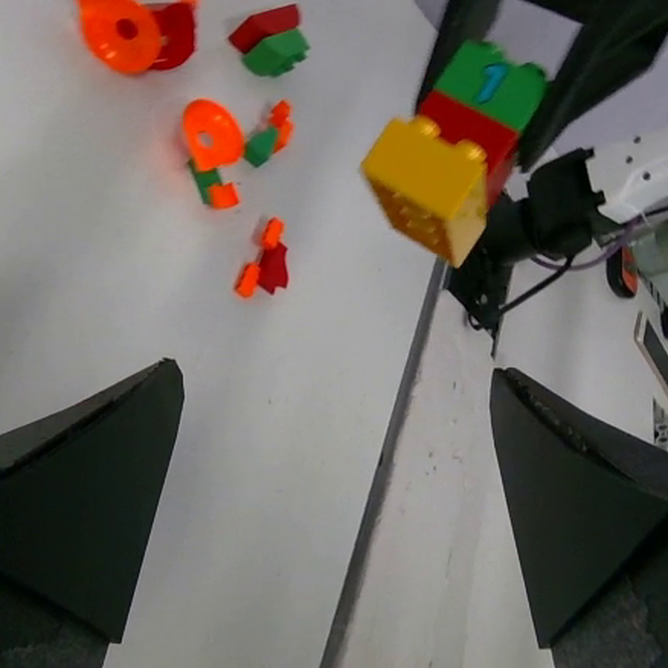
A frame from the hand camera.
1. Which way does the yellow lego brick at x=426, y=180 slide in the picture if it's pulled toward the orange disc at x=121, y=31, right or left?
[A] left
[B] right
A
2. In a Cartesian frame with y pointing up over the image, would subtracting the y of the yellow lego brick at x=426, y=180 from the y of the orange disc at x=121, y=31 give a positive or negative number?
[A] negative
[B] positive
B
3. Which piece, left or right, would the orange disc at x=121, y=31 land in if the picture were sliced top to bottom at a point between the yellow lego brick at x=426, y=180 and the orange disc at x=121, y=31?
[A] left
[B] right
A
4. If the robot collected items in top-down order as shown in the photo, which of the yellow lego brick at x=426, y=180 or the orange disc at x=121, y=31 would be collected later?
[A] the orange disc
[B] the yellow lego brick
B
